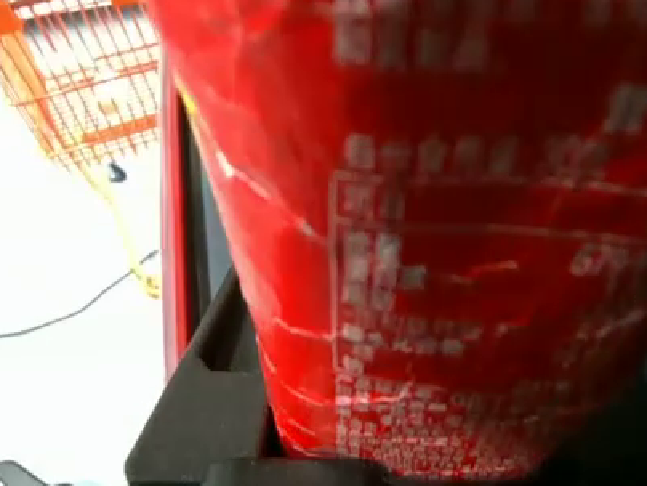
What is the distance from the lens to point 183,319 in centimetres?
18.6

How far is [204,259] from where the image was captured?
20.0cm

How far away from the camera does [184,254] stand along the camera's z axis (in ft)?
0.660

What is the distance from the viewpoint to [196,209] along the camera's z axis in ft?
0.707
